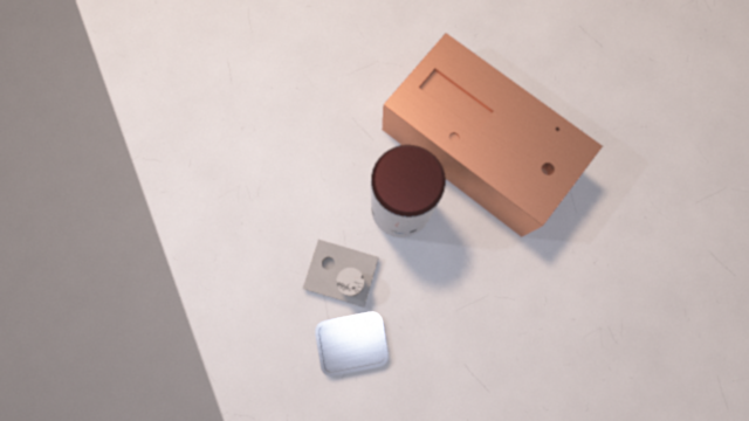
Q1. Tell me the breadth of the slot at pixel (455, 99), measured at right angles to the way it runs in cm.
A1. Approx. 2.8cm

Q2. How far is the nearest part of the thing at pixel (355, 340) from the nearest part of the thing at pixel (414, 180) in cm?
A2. Approx. 8.4cm

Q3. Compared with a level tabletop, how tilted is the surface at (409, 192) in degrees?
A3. Approx. 0°

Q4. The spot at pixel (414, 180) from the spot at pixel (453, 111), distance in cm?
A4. Approx. 11.5cm

